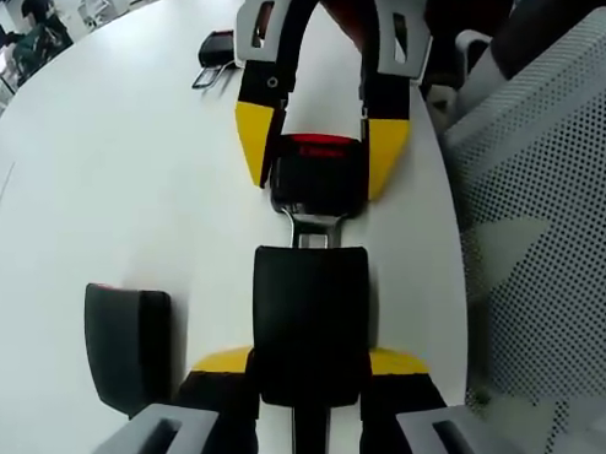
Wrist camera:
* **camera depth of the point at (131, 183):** 16.2 cm
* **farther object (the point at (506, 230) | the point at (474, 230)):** the point at (474, 230)
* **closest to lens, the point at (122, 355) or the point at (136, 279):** the point at (122, 355)
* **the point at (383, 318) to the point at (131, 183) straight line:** 19.3 cm
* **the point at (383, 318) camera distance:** 13.2 cm
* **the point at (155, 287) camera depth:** 13.8 cm
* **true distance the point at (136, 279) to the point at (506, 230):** 23.5 cm
